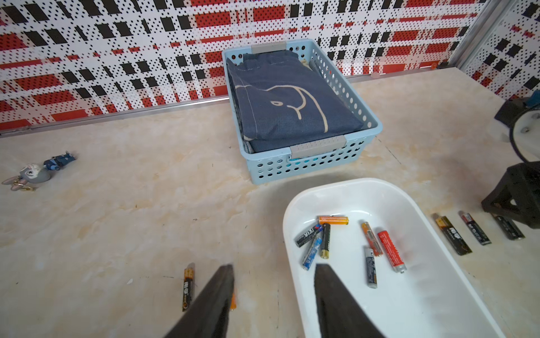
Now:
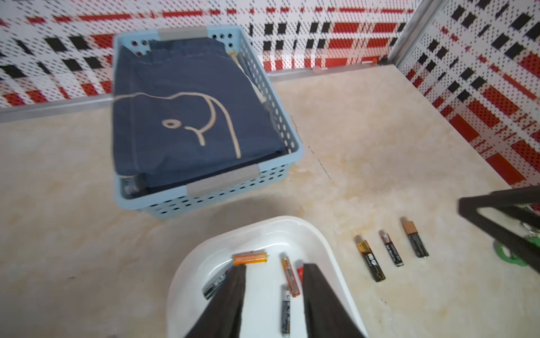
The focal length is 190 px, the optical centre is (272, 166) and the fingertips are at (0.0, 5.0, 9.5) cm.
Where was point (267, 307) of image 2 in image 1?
[352, 261]
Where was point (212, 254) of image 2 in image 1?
[301, 211]
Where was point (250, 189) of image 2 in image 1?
[326, 167]
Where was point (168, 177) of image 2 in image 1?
[272, 144]
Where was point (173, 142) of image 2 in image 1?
[279, 115]
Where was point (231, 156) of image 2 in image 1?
[320, 129]
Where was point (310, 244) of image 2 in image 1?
[392, 208]
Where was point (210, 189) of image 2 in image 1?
[306, 152]
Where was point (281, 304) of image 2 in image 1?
[365, 260]
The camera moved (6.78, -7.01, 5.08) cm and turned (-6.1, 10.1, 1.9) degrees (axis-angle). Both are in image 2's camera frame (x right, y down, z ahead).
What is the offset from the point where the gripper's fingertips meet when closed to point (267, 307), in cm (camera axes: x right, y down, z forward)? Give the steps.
In image 1: (352, 261)
Lens distortion: small
Without the rotation = (352, 261) rotated by (6.1, -10.1, -1.9) degrees = (315, 231)
Parallax in y = 231 - 307 = -76 px
Pixels from centre = 231 - 166 = 65 px
Depth = (focal length * move down - pixels from centre * move ahead) / parallax = (190 * (-7.01) - 65 * 5.08) / (-76) = (-1331.9 - 330.2) / (-76) = -1662.1 / (-76) = 21.9 cm
Right of the camera ≈ -0.6 cm
Down from the camera ≈ 15.2 cm
Offset = (right, down, depth) - fingertips = (-0.6, 15.2, 21.9) - (0.0, 5.0, 9.5) = (-0.6, 10.2, 12.4) cm
Is that point where the fingertips would close? no
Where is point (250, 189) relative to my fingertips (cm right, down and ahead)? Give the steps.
In image 1: (326, 167)
Lens distortion: small
Without the rotation = (326, 167) rotated by (6.1, -10.1, -1.9) degrees = (291, 146)
Parallax in y = 146 - 189 = -43 px
Pixels from centre = 146 - 166 = -20 px
Depth = (focal length * move down - pixels from centre * move ahead) / parallax = (190 * (-7.01) - (-20) * 5.08) / (-43) = (-1331.9 - (-101.6)) / (-43) = -1230.3 / (-43) = 28.6 cm
Right of the camera ≈ -3.3 cm
Down from the camera ≈ 3.2 cm
Offset = (right, down, depth) - fingertips = (-3.3, 3.2, 28.6) - (0.0, 5.0, 9.5) = (-3.3, -1.8, 19.1) cm
Is that point where the fingertips would close? no
